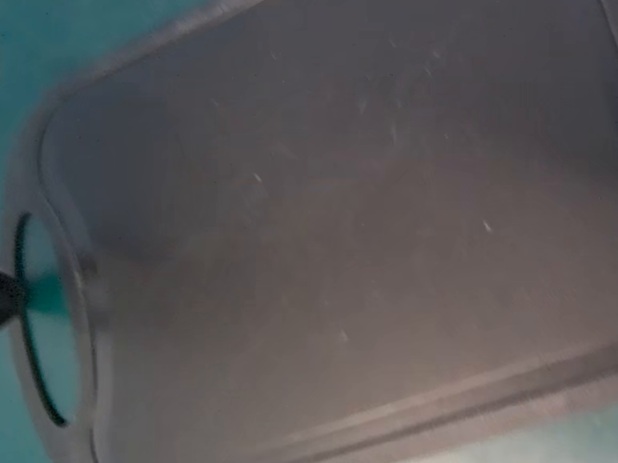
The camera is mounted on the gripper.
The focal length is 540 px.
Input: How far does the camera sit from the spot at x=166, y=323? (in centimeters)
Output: 27.0 centimeters
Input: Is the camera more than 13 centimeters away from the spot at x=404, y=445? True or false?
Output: true
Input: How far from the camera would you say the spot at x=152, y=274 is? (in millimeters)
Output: 275 millimeters
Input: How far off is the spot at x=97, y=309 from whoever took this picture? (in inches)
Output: 11.4 inches
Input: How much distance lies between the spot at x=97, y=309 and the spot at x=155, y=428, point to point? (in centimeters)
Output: 6.0 centimeters
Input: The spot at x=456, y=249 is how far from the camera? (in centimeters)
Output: 20.6 centimeters
